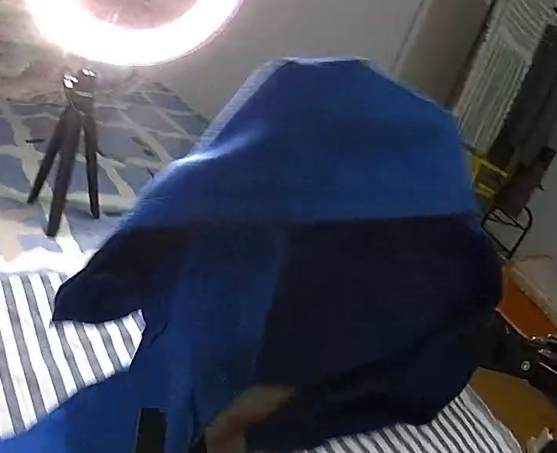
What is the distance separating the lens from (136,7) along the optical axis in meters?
0.497

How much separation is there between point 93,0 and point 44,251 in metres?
0.302

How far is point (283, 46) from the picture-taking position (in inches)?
72.26

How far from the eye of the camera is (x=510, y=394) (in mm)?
1486

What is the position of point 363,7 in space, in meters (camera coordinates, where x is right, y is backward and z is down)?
(0.417, -1.944, -0.964)

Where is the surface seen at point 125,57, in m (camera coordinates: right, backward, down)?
(-0.166, -0.512, -0.201)

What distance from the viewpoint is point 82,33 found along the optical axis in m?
0.475

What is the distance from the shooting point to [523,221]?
3.086 metres

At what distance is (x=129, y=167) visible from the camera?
2.725ft

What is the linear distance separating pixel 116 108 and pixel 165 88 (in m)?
0.418

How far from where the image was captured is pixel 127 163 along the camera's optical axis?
842mm

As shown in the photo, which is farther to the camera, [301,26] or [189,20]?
[301,26]

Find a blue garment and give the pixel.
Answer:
(305, 246)

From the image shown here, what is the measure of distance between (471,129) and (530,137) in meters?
0.366

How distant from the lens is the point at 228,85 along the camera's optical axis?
70.42 inches

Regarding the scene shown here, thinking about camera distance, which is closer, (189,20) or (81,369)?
(81,369)

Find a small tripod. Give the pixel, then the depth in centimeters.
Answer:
(65, 158), 55.2 centimeters

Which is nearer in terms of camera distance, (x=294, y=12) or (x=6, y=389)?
(x=6, y=389)

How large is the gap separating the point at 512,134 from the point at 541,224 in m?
1.034
